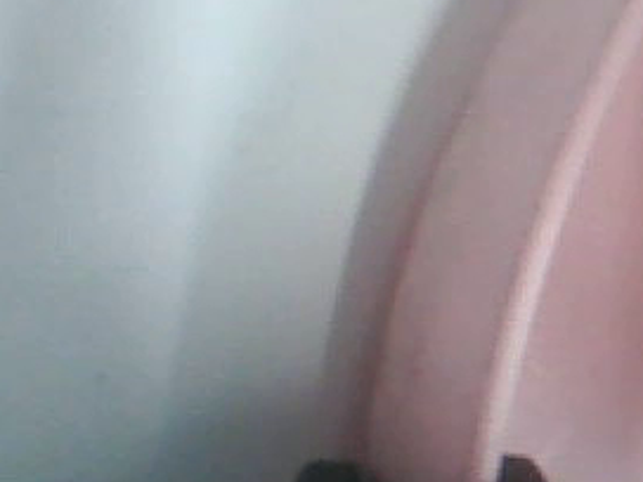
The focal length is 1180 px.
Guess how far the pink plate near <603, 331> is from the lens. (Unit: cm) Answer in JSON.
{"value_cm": 15.2}
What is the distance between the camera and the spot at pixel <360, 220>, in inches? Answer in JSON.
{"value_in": 5.1}
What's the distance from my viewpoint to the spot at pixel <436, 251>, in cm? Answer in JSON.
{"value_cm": 12.0}
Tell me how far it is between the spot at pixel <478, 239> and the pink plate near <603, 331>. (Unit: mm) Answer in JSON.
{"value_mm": 47}
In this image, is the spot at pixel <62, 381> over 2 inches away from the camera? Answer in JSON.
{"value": true}
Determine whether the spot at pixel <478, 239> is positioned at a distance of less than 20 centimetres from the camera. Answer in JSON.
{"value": true}
